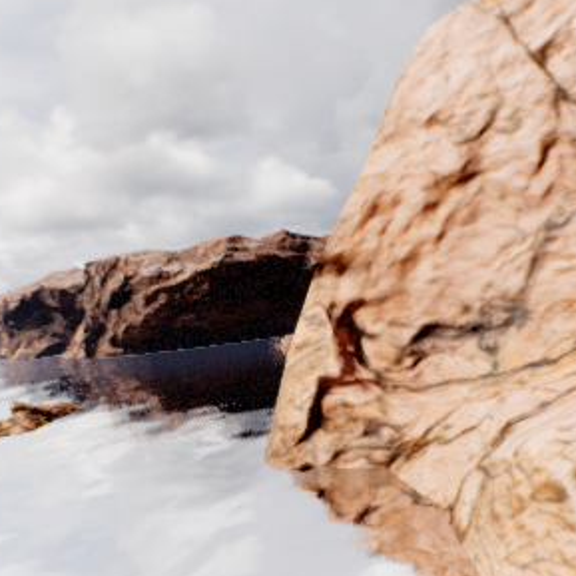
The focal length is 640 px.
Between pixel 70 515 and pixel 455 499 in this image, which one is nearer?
pixel 455 499

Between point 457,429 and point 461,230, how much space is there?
15.7m

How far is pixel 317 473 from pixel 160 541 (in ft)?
31.2

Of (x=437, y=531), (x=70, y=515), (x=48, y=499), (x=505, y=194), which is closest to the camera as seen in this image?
(x=437, y=531)

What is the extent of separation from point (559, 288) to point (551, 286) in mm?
471

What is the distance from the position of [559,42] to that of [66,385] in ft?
197

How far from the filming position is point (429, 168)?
146 feet

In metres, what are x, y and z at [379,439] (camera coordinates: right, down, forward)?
(4.82, 8.18, 33.47)

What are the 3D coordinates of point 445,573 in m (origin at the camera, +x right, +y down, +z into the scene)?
(5.33, 9.75, 20.95)

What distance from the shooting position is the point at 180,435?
1729 inches

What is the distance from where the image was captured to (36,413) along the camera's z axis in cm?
5423

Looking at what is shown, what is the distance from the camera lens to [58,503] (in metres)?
32.7

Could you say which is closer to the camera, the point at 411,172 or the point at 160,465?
the point at 160,465

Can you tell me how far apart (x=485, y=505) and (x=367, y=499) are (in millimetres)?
7141

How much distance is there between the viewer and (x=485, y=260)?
132ft

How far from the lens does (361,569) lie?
71.6ft

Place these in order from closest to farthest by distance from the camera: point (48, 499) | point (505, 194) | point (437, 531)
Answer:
point (437, 531) → point (48, 499) → point (505, 194)

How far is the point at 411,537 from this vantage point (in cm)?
2392

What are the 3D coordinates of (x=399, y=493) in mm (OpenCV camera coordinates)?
(5062, 9485, 28521)

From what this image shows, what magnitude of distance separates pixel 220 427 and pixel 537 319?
72.6 feet

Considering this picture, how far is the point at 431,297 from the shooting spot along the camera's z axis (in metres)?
41.3

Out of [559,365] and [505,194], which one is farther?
[505,194]

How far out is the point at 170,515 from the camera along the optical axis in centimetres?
2905
